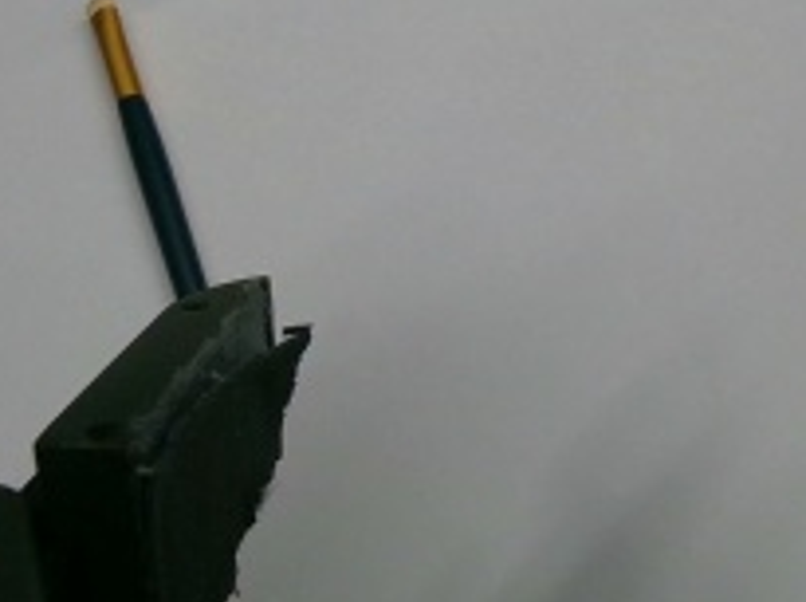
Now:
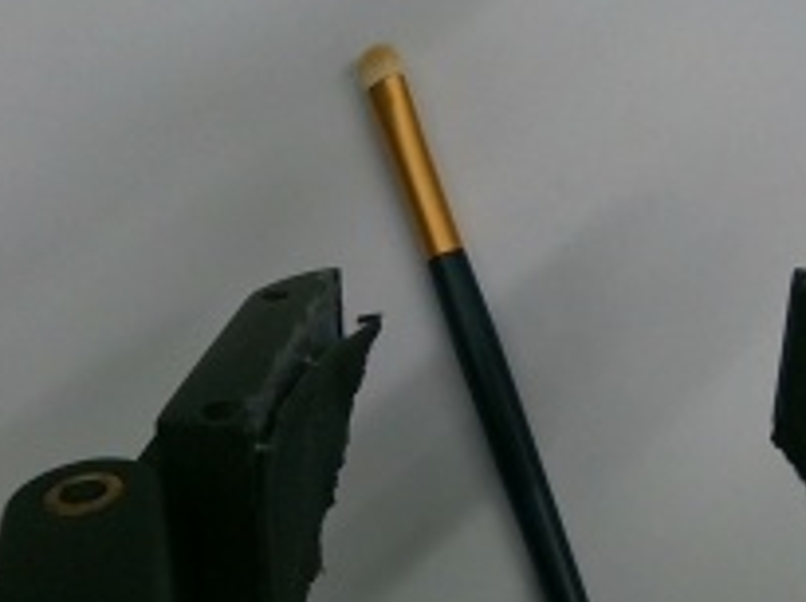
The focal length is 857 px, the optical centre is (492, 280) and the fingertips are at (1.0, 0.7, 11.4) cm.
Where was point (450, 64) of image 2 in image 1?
[160, 17]
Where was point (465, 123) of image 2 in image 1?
[163, 40]
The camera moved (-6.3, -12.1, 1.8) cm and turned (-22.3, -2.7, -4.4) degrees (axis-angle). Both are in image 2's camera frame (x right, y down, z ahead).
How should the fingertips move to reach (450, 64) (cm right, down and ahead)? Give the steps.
Match in image 1: (160, 17)
Lens distortion: small
Without the rotation = (160, 17) rotated by (22.3, 2.7, 4.4) degrees = (173, -444)
Disparity in y = -444 - 64 = -508 px
Pixels from centre = -444 - 280 = -724 px
Depth = (focal length × move down - pixels from centre × move ahead) / disparity = (857 × (-12.1) - (-724) × 1.8) / (-508) = (-10369.7 - (-1303.2)) / (-508) = -9066.5 / (-508) = 17.8 cm
Right of the camera = (x - centre x) × depth / focal length = (450 - 492) × 17.8 / 857 = -0.9 cm
Down from the camera = (y - centre y) × depth / focal length = (64 - 280) × 17.8 / 857 = -4.5 cm
From the fingertips = (right, down, depth) - fingertips = (-0.9, -4.5, 17.8) - (1.0, 0.7, 11.4) = (-1.9, -5.2, 6.4) cm
Between the fingers? no
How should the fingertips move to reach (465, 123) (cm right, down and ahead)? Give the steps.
Match in image 1: (163, 40)
Lens distortion: small
Without the rotation = (163, 40) rotated by (22.3, 2.7, 4.4) degrees = (179, -410)
Disparity in y = -410 - 123 = -533 px
Pixels from centre = -410 - 280 = -690 px
Depth = (focal length × move down - pixels from centre × move ahead) / disparity = (857 × (-12.1) - (-690) × 1.8) / (-533) = (-10369.7 - (-1242)) / (-533) = -9127.7 / (-533) = 17.1 cm
Right of the camera = (x - centre x) × depth / focal length = (465 - 492) × 17.1 / 857 = -0.5 cm
Down from the camera = (y - centre y) × depth / focal length = (123 - 280) × 17.1 / 857 = -3.1 cm
From the fingertips = (right, down, depth) - fingertips = (-0.5, -3.1, 17.1) - (1.0, 0.7, 11.4) = (-1.5, -3.8, 5.7) cm
Between the fingers? no
